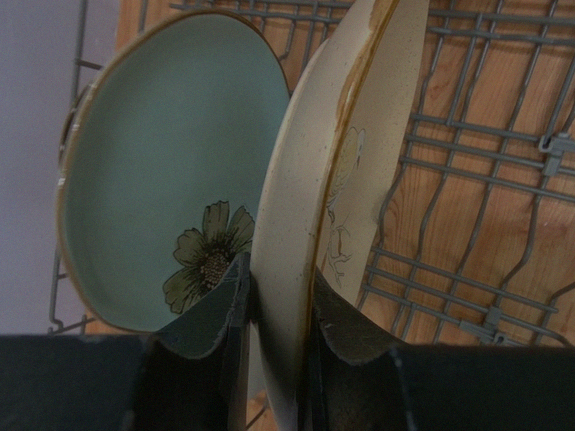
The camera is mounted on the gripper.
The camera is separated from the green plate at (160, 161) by 8.6 inches.
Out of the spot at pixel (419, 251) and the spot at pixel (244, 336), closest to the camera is the spot at pixel (244, 336).
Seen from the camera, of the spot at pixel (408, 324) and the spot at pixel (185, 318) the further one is the spot at pixel (408, 324).
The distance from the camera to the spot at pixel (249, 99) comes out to 10.3 inches.
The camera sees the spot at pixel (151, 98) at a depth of 7.6 inches.
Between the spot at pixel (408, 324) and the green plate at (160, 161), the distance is 8.3 inches.
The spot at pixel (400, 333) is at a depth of 11.8 inches.
